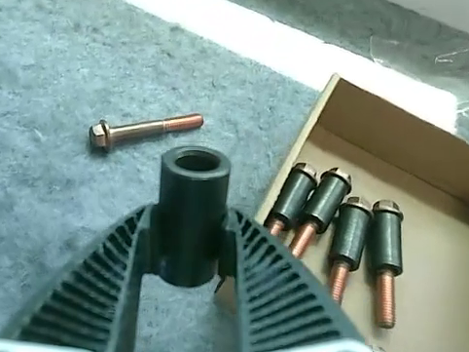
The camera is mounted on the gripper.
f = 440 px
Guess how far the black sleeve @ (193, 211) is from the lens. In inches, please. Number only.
4.6
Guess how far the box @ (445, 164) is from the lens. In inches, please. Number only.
11.7
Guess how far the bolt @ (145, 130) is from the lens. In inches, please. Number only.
11.1
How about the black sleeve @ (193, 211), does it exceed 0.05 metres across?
No
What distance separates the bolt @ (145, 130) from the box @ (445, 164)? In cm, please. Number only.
20.1
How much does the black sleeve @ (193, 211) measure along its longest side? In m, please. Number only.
0.041
